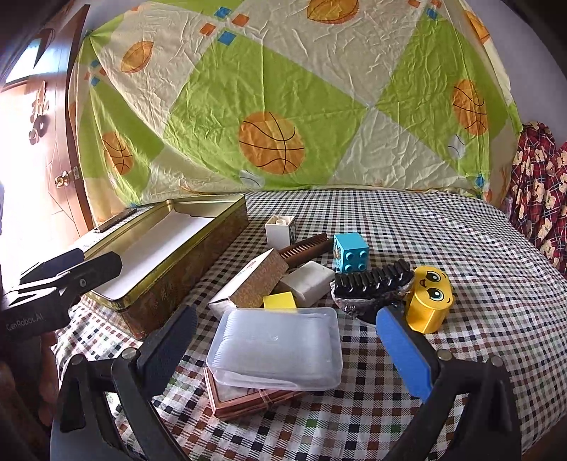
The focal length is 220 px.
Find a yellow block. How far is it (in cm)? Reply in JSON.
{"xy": [280, 301], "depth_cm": 17.0}
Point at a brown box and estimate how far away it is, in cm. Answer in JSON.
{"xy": [245, 403], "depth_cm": 10.5}
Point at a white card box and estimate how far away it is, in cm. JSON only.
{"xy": [248, 284], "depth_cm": 17.9}
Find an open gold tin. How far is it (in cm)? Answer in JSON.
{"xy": [227, 227], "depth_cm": 31.0}
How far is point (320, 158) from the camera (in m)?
0.477
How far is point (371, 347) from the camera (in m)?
0.148
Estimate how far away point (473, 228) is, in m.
0.306
